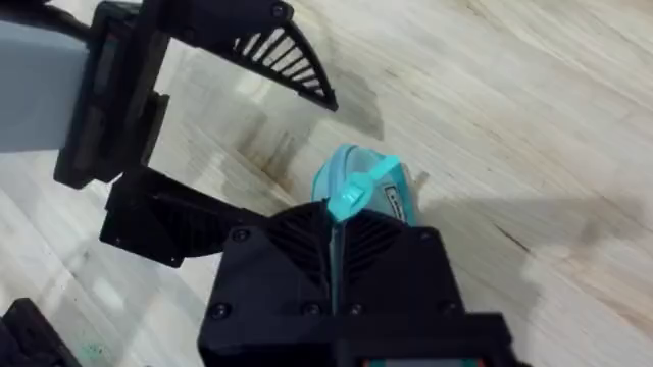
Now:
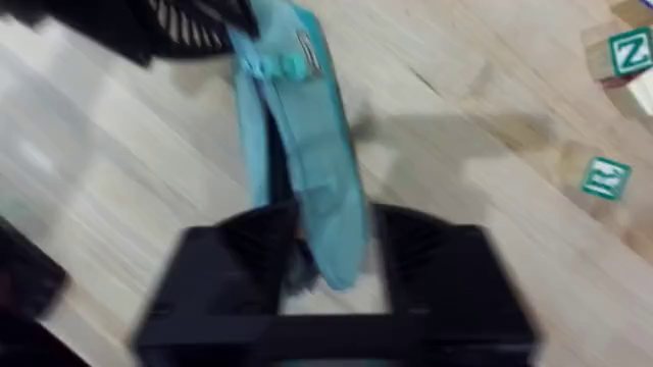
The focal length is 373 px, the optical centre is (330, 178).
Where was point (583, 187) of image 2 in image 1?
out of view
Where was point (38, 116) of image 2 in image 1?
[119, 253]
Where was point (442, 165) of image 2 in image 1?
[543, 339]
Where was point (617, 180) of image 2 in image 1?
out of view
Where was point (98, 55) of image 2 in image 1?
hidden
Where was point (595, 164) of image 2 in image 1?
out of view
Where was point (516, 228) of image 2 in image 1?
out of view
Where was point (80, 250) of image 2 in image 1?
out of view
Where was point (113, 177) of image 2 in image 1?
[178, 320]
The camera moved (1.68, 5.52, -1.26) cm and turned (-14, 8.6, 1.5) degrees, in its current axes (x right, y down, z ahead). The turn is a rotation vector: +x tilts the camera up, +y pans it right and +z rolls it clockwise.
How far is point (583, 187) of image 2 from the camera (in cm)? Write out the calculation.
Same point in image 1: out of view, so can't triangulate
Estimated depth ≈ 29.6 cm
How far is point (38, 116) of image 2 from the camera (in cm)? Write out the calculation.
Same point in image 1: (119, 253)
Lens distortion: small
Corrected for the turn = (119, 253) rotated by (14, -8.6, -1.5) degrees = (44, 170)
Shift in y = 170 - 116 = 54 px
Pixels from centre = 170 - 178 = -8 px
Depth = (focal length × move down - pixels from centre × move ahead) / shift = (373 × 5.52 - (-8) × (-1.26)) / 54 = (2058.96 - 10.08) / 54 = 2048.88 / 54 = 37.9 cm
